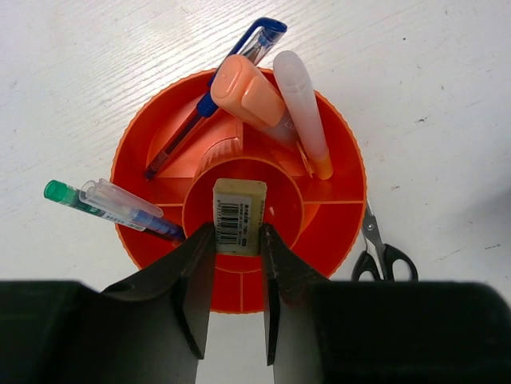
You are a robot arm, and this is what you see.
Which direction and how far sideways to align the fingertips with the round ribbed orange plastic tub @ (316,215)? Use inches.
2.3 in to the right
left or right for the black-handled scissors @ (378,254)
right
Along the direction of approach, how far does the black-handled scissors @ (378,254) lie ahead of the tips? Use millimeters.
roughly 65 mm
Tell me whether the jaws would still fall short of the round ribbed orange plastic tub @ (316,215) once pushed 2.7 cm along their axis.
yes
